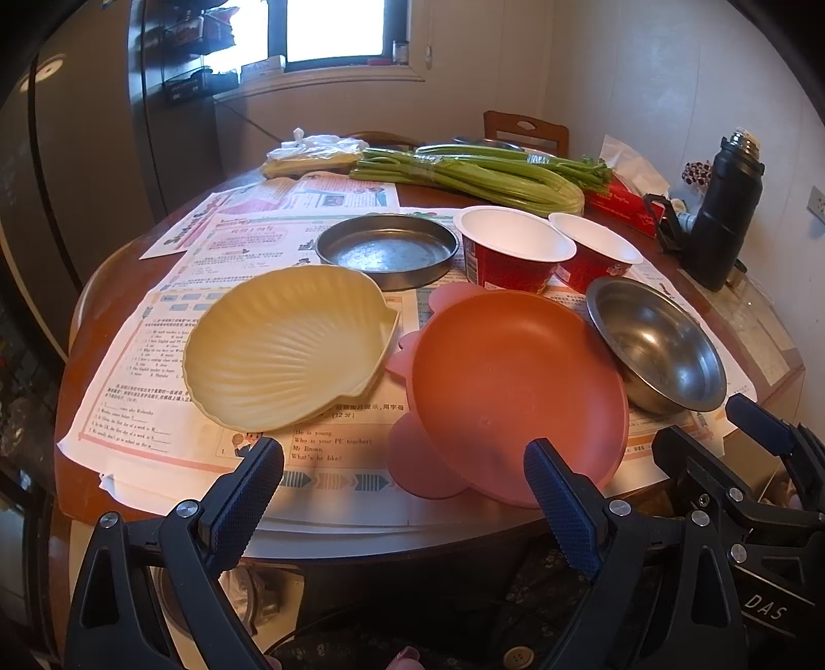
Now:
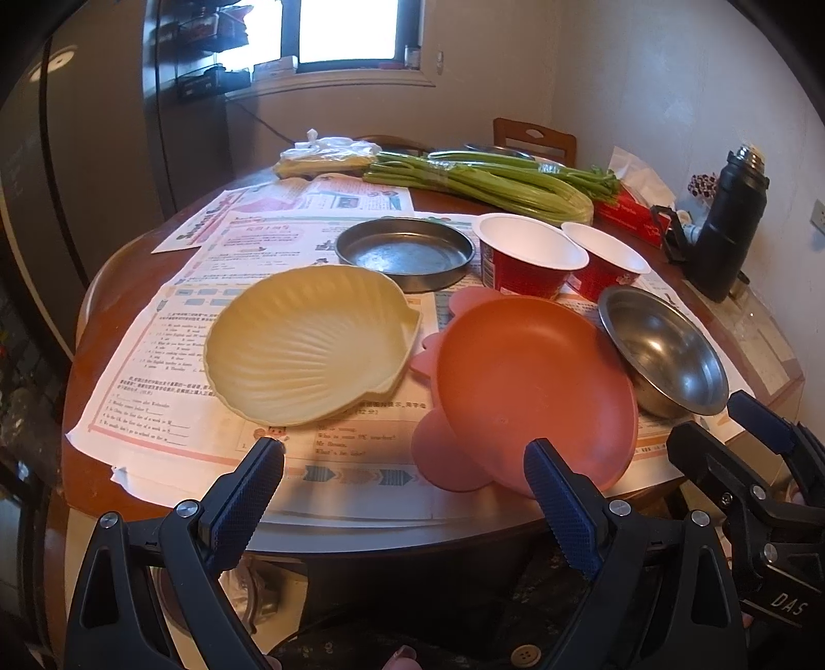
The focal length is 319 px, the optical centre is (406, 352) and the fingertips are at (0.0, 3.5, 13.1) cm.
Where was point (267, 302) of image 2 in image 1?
[247, 306]
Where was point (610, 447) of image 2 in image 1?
[600, 447]
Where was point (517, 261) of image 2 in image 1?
[501, 254]
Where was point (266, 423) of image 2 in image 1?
[242, 429]
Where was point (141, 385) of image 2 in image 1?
[127, 392]
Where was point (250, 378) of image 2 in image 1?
[228, 384]
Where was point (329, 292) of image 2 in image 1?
[308, 294]
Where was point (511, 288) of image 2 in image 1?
[495, 282]
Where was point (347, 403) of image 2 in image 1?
[320, 407]
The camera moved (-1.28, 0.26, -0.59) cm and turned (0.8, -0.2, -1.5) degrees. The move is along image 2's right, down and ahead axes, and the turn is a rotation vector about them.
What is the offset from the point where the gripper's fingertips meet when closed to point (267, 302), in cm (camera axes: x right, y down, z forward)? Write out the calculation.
Same point in image 1: (247, 306)
Lens distortion: too large to triangulate
Estimated depth ≈ 23.3 cm
Right of the camera ≈ -11.0 cm
Down from the camera ≈ -4.0 cm
Offset = (right, down, depth) − fingertips = (-11.0, -4.0, 23.3) − (0.0, 3.5, 13.1) = (-11.0, -7.5, 10.2) cm
Between the fingers? no
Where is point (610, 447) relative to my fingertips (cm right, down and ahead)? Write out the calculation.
Same point in image 1: (600, 447)
Lens distortion: too large to triangulate
Estimated depth ≈ 15.4 cm
Right of the camera ≈ 12.0 cm
Down from the camera ≈ 5.6 cm
Offset = (right, down, depth) − fingertips = (12.0, 5.6, 15.4) − (0.0, 3.5, 13.1) = (12.0, 2.1, 2.3) cm
Between the fingers? no
